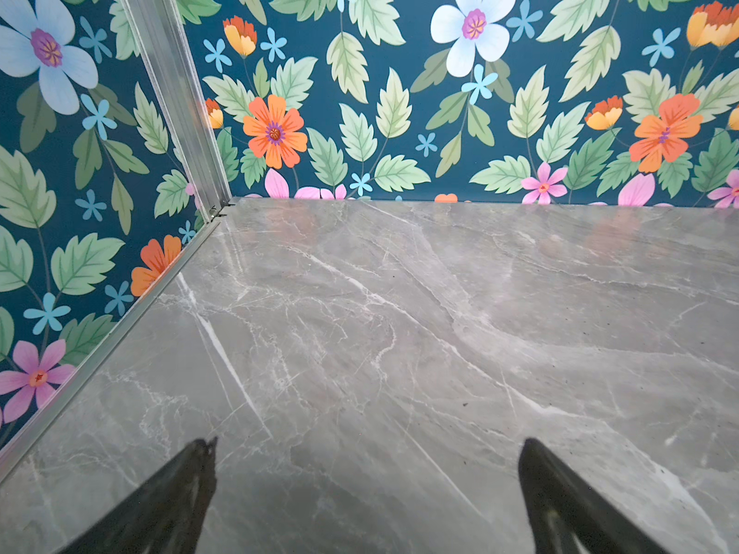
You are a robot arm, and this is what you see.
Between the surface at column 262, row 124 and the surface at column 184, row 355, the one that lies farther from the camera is the surface at column 262, row 124.
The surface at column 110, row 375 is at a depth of 22.8 centimeters.
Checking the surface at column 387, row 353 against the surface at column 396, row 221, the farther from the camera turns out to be the surface at column 396, row 221.
